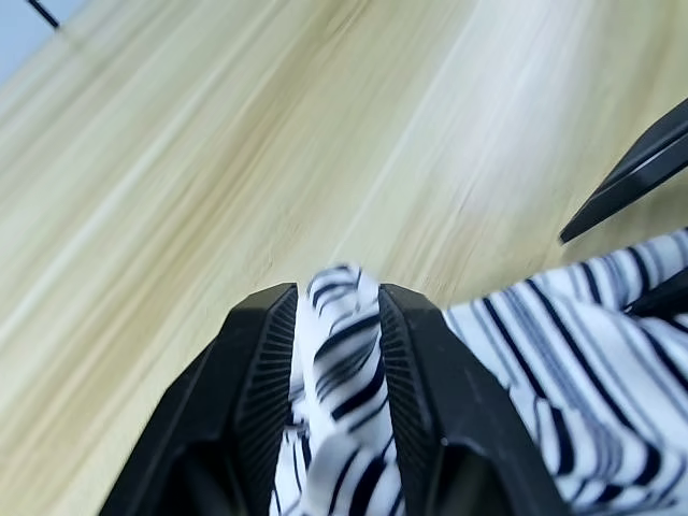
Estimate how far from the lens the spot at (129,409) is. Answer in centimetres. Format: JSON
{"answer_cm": 16.5}
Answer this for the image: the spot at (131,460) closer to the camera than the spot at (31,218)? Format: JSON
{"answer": true}
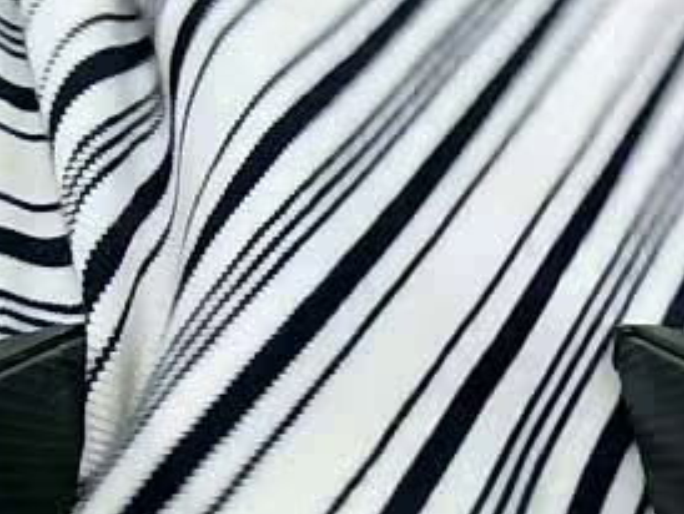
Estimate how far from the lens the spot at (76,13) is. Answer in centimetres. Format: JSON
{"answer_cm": 12.5}
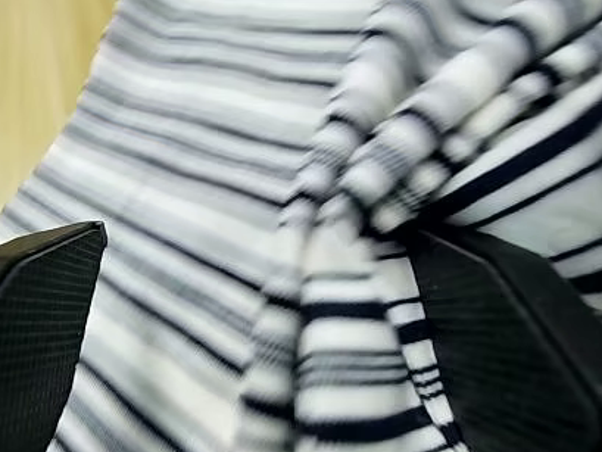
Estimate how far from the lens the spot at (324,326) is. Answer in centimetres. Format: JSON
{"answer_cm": 8.3}
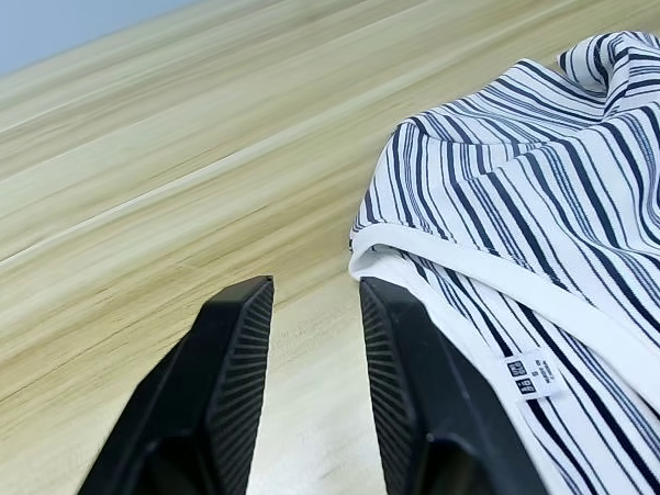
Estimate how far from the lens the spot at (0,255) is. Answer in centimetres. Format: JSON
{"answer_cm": 22.5}
